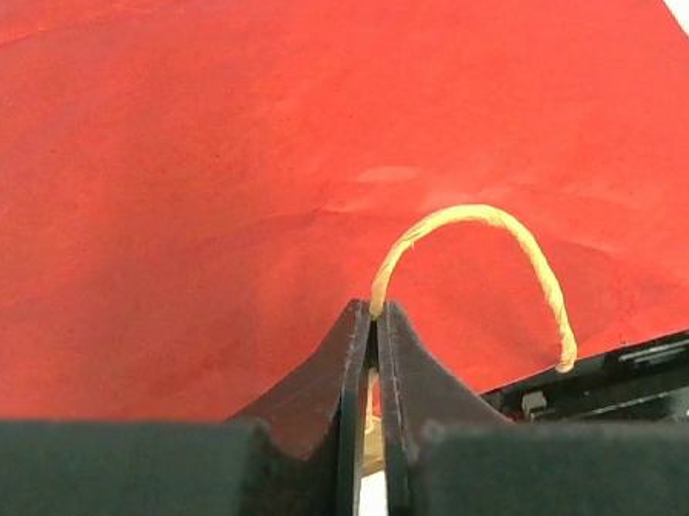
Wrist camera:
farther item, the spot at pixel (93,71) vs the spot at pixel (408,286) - the spot at pixel (93,71)
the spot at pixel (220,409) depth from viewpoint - 20.3 cm
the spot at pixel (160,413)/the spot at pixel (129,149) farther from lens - the spot at pixel (129,149)
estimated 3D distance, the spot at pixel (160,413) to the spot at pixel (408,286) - 9.2 cm
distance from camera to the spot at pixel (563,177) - 23.4 cm
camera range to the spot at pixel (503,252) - 21.2 cm
